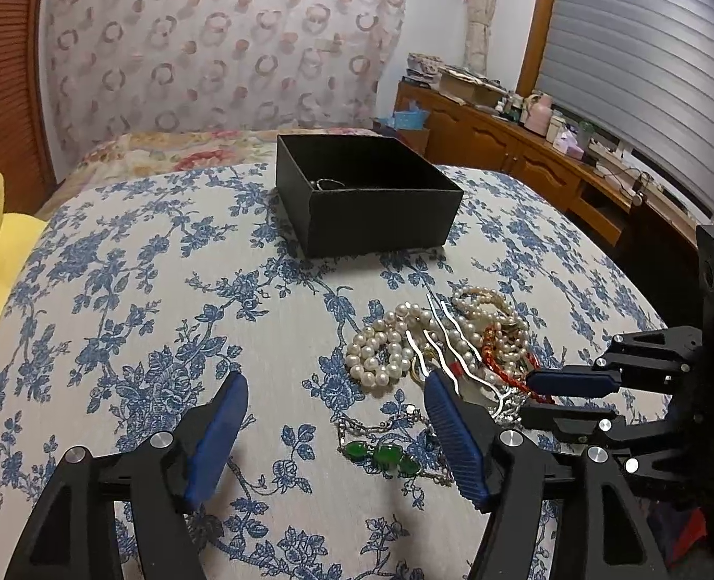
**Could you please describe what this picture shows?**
A gripper reaches over a table with a blue floral tablecloth, on which there are a pile of jewelry and an open black box, with wooden furniture and a patterned curtain in the background.

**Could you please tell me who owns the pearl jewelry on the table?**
I'm sorry, but the photo can't tell me who owns it.

**Kindly provide the distance between the wooden sideboard @ (519,146) and the black open box @ (368,214). Tell me briefly.**
My estimate is 148 cm.

**what depth is the wooden sideboard @ (519,146) at
Tell me briefly.**
130 cm.

**Let me know the depth of the black open box @ (368,214). Tell me briefly.**
Estimated at 22 cm.

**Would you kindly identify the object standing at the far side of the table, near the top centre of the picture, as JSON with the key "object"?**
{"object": "open black box"}

